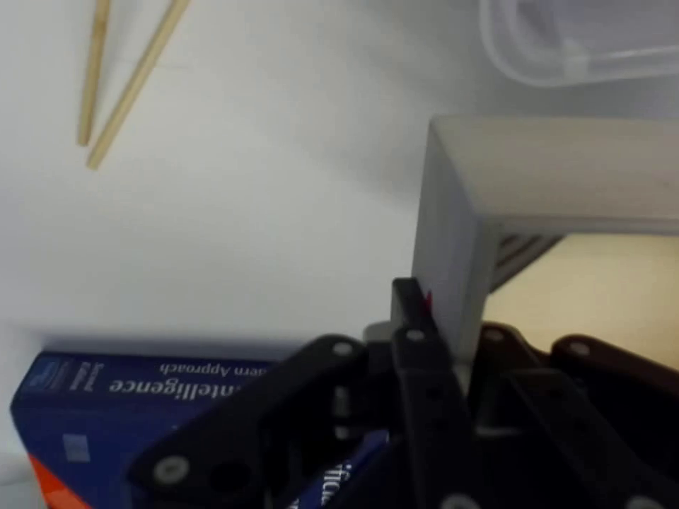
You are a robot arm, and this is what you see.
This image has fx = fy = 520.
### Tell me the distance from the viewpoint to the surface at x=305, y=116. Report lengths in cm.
About 24.6 centimeters

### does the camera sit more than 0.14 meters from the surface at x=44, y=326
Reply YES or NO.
YES

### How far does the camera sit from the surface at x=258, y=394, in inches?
About 4.1 inches

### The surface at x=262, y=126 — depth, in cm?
About 24.8 centimeters

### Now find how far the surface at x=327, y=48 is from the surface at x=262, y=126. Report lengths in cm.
About 4.7 centimeters

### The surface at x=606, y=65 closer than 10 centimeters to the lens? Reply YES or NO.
NO

